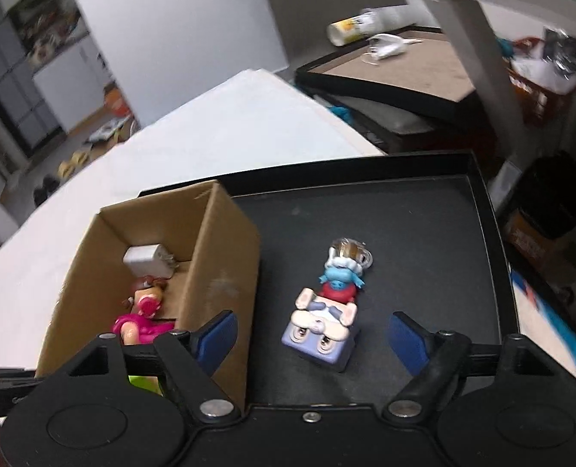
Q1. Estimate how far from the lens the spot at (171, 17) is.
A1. Roughly 117.3 centimeters.

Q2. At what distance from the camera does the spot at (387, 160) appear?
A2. Depth: 30.5 centimeters.

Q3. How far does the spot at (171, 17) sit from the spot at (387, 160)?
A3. Just about 143.4 centimeters.

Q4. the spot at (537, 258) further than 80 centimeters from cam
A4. no

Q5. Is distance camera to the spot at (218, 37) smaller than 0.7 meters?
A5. no

